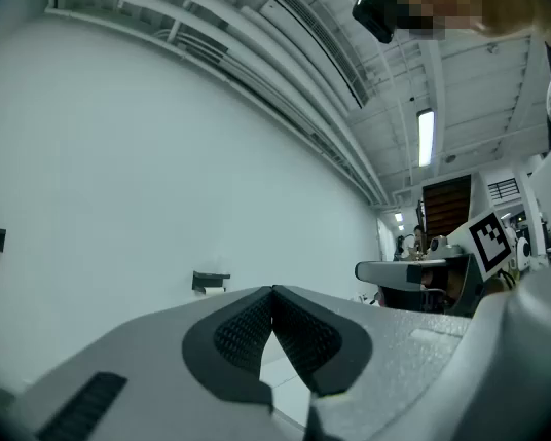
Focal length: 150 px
Prompt: Verify: the point at (219, 182) has smaller depth from the camera than the point at (169, 233).
Response: no

Prompt: What's the depth of the point at (262, 94) in this frame in millimetres? Number only.
Response: 1202

Prompt: Depth reading at the point at (381, 88) in millimetres? Number only.
Response: 1185

